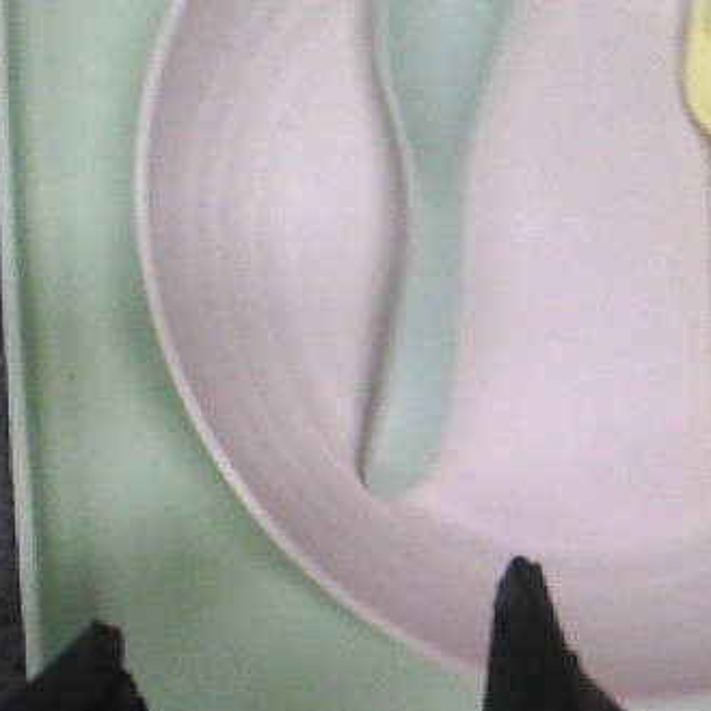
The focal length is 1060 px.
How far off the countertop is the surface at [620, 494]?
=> 0.0 cm
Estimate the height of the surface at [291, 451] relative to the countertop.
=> 1.6 cm
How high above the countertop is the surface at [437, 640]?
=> 2.8 cm
